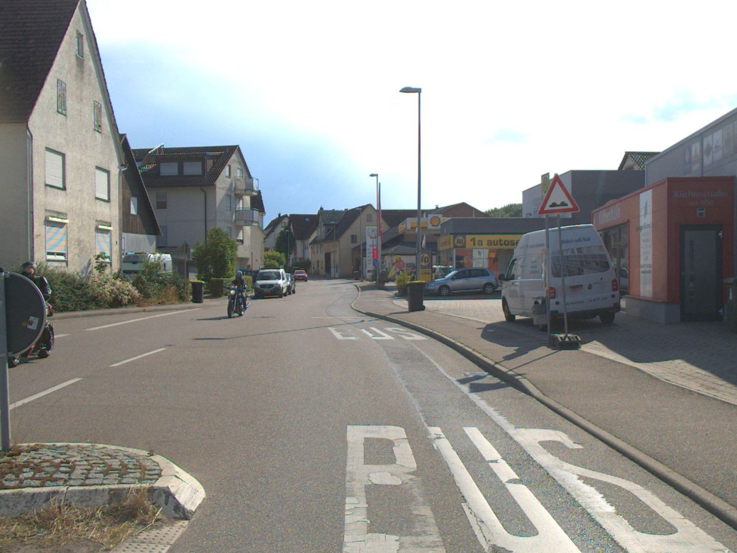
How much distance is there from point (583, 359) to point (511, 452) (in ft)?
21.2

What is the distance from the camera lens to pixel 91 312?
89.7 feet

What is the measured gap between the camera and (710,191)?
17306 mm

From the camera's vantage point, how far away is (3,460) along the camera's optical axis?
17.4ft

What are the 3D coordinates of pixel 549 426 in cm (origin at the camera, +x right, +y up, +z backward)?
(193, -152, -816)

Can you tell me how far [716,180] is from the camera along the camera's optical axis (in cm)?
1730

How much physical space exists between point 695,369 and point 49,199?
25.7m

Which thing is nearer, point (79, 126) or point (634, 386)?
point (634, 386)

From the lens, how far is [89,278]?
3392cm

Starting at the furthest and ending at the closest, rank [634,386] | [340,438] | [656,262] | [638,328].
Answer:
1. [656,262]
2. [638,328]
3. [634,386]
4. [340,438]

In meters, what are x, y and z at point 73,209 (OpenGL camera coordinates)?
(-12.39, 2.67, -32.22)

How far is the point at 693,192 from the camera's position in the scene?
683 inches

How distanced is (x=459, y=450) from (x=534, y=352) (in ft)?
24.6

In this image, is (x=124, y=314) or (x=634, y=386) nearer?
(x=634, y=386)

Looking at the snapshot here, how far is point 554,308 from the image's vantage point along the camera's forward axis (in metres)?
18.5

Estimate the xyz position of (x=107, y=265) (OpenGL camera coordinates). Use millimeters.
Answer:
(-11773, 484, -34536)

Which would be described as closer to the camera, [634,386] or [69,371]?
[634,386]

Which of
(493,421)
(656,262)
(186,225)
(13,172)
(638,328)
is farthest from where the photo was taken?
(186,225)

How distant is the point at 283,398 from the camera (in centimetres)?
950

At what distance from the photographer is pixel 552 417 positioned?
853 cm

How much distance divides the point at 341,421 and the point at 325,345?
8672 mm

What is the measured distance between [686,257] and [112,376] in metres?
12.7

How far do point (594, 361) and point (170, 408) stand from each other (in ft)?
23.0
